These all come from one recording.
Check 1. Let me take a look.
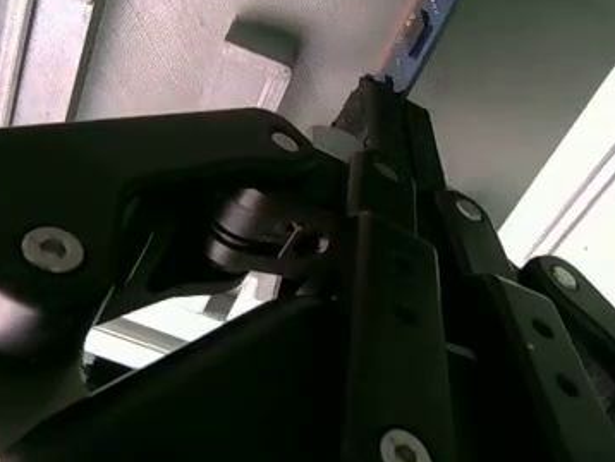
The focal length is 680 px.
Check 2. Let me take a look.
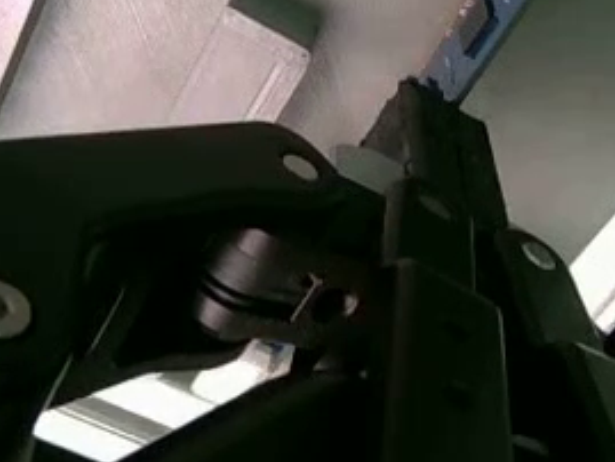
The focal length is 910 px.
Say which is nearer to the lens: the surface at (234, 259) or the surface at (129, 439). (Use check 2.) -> the surface at (234, 259)
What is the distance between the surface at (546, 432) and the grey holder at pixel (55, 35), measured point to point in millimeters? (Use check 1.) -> 134 mm
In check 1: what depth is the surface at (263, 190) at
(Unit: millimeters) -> 105 mm
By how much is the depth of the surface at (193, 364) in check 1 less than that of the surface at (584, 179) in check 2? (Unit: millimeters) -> 107 mm
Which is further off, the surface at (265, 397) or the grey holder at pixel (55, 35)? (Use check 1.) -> the grey holder at pixel (55, 35)
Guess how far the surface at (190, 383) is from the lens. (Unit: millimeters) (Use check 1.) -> 71 mm
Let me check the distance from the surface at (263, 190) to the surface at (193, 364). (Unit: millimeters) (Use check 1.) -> 37 mm
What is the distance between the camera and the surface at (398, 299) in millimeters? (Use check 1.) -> 85 mm
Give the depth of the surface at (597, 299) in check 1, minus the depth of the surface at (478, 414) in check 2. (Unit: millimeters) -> 33 mm
